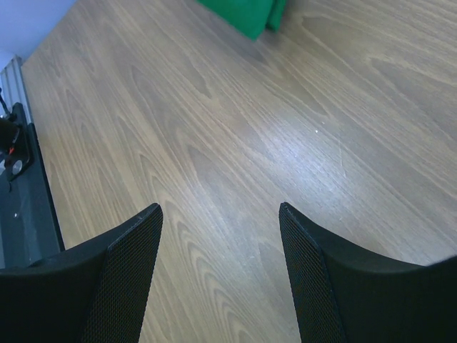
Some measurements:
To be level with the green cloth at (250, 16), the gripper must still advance 24.2 centimeters.
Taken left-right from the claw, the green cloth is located 2.9 centimeters right.
